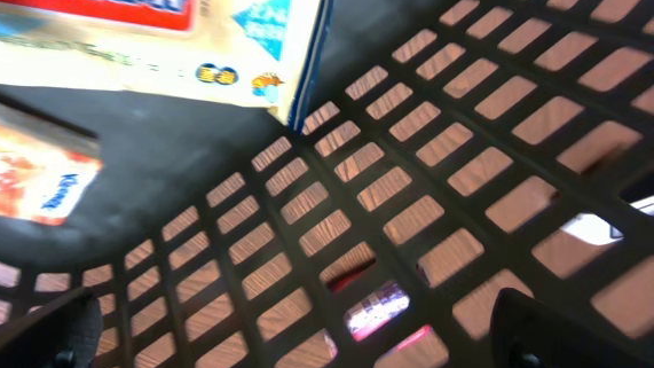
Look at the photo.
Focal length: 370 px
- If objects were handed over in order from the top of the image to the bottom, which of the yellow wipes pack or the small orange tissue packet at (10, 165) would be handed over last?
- The small orange tissue packet.
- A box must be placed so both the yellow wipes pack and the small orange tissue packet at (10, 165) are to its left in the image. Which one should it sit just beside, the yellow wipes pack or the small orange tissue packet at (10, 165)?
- The yellow wipes pack.
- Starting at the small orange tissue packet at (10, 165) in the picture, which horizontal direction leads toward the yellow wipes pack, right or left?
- Right.
